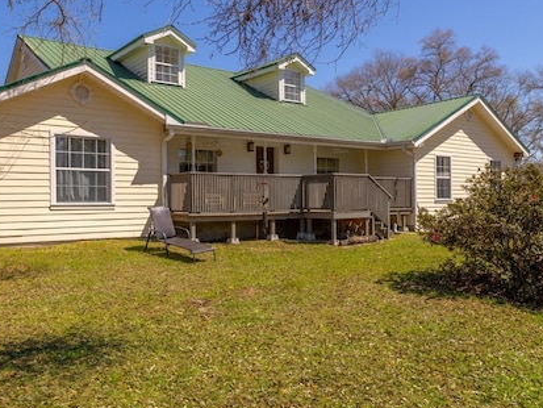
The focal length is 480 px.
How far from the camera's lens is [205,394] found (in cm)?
387

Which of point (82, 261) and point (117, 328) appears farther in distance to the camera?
point (82, 261)

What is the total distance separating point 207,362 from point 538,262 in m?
5.04

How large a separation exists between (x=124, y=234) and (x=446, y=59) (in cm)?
3861

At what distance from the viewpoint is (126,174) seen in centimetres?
1208

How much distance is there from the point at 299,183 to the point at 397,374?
31.9 feet

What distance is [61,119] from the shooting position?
11.1 meters

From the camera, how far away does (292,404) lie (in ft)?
12.2

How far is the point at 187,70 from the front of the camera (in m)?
17.2

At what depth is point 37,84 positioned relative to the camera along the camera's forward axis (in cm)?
1031

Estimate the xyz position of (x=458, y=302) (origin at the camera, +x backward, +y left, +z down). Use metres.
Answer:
(-6.94, -2.64, 1.38)

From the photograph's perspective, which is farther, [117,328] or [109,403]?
[117,328]

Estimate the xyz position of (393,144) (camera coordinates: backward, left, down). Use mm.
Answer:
(-16766, -4195, -2062)

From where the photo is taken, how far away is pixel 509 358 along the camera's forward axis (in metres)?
4.78

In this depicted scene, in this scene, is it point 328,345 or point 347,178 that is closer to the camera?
point 328,345

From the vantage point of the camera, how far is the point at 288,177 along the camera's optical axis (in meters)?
13.5

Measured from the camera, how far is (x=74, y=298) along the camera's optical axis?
22.4ft

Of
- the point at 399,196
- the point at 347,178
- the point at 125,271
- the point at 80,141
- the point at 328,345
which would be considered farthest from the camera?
the point at 399,196

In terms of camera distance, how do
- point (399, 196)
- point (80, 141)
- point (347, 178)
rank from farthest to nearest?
point (399, 196) > point (347, 178) > point (80, 141)

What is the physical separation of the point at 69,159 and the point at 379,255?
7619 mm

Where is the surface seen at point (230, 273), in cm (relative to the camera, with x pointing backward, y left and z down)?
(-891, 76, 127)

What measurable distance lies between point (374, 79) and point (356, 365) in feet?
142

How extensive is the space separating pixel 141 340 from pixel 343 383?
2.24 meters
